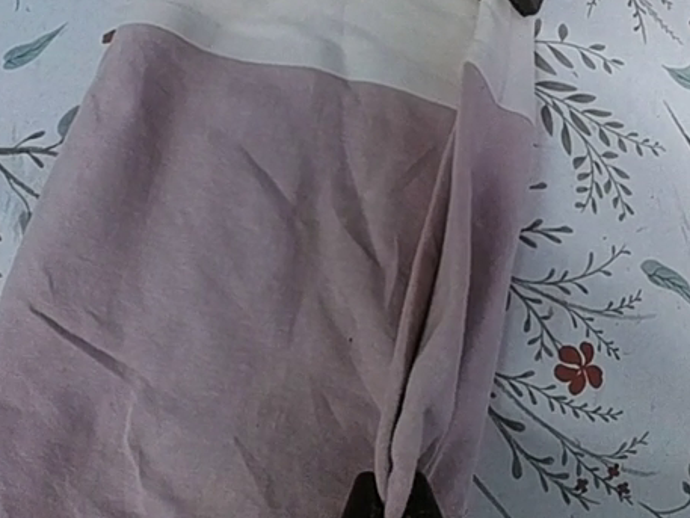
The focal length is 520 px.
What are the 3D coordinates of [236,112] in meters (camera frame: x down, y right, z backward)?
(-0.041, -0.031, -0.139)

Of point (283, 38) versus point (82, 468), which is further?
point (283, 38)

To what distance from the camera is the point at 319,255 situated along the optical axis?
130mm

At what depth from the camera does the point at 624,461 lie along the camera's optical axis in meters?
0.118

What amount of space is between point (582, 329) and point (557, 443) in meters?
0.031

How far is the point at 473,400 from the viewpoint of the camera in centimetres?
12.1

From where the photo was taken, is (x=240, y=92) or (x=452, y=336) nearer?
(x=452, y=336)

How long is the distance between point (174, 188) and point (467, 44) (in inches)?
3.68

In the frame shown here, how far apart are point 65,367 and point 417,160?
11.2cm

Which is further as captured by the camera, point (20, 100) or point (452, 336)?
point (20, 100)

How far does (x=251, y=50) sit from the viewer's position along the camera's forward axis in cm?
14.3

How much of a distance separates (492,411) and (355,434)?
0.035m

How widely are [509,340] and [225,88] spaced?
0.344ft

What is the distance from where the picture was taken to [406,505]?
0.261 feet

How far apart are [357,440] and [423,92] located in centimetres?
9.5

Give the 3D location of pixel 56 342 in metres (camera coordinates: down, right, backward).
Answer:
(0.024, -0.080, -0.127)

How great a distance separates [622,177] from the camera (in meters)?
0.134

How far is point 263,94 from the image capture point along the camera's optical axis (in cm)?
14.0

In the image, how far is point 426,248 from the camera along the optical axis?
126mm

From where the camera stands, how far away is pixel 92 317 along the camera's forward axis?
128 mm

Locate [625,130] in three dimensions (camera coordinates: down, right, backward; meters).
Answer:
(-0.039, 0.085, -0.137)
